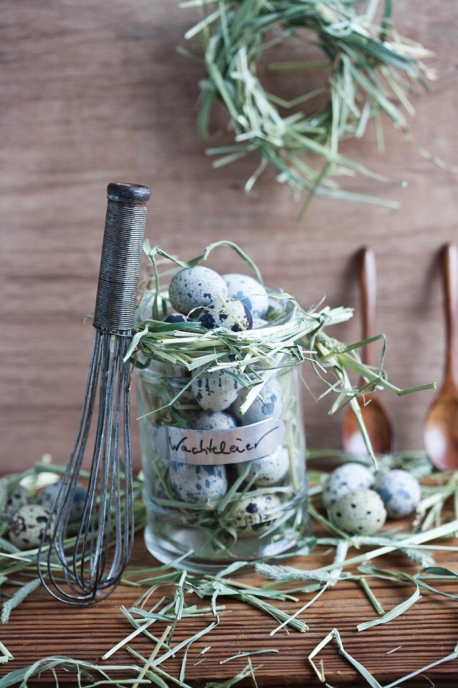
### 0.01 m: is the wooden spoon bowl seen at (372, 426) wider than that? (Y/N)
Y.

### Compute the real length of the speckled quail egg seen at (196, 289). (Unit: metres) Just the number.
0.030

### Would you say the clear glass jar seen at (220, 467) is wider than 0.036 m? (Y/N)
Y.

